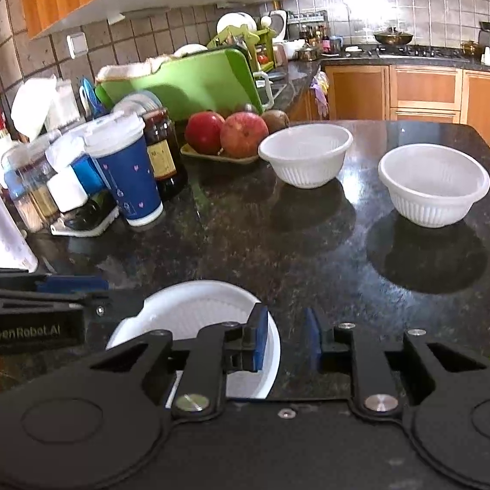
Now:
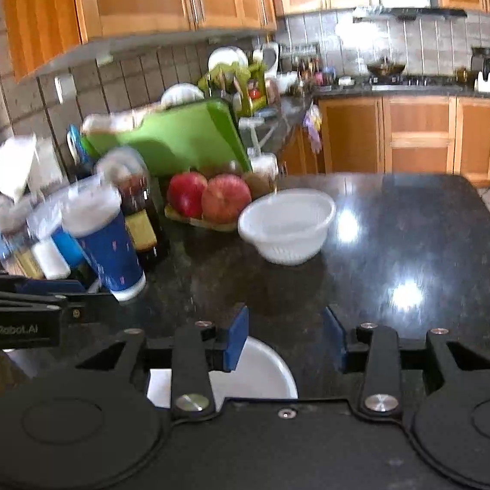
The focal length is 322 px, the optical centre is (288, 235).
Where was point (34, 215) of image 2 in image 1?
[52, 148]
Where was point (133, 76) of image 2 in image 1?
[143, 36]
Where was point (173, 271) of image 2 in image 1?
[192, 199]
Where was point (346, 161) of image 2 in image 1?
hidden
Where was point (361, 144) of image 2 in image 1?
[367, 110]
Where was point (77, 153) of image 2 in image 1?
[89, 105]
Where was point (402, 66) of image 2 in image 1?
[410, 36]
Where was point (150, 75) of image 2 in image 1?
[159, 36]
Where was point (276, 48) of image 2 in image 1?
[284, 15]
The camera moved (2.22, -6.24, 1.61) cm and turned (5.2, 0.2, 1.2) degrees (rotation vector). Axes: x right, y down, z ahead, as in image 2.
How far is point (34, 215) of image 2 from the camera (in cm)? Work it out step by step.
Same point in image 1: (52, 148)
Lens distortion: too large to triangulate
Depth: about 37.9 cm
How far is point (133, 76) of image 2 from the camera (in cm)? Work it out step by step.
Same point in image 1: (143, 36)
Lens distortion: too large to triangulate
Depth: about 120.1 cm
